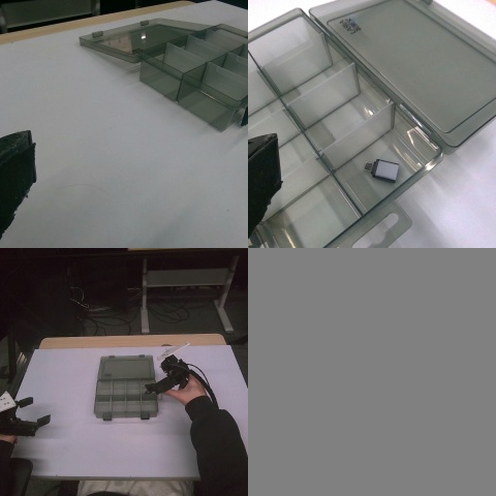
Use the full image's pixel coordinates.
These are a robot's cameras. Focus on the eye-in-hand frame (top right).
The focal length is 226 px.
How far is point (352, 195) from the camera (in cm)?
17.3
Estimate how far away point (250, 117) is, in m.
0.21
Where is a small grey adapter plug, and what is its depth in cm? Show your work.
Location: (382, 169)
Edges: (366, 165), (397, 173)
Apparent size = sqrt((397 - 366)**2 + (173 - 165)**2) = 32 px
Physical size ~ 2.5 cm
Distance = focal length * physical size / apparent size = 226 * 2.5 / 32 = 17.7 cm
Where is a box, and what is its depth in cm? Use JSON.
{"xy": [304, 43], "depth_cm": 19.6}
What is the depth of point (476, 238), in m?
0.16
